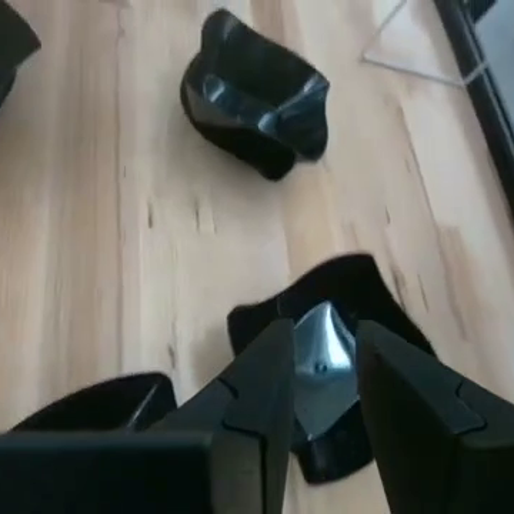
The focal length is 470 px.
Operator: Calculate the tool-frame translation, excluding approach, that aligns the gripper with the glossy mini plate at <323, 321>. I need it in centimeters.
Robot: 1.1 to the right and 5.9 down
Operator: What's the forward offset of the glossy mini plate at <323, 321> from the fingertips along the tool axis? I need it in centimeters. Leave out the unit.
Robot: 11.8
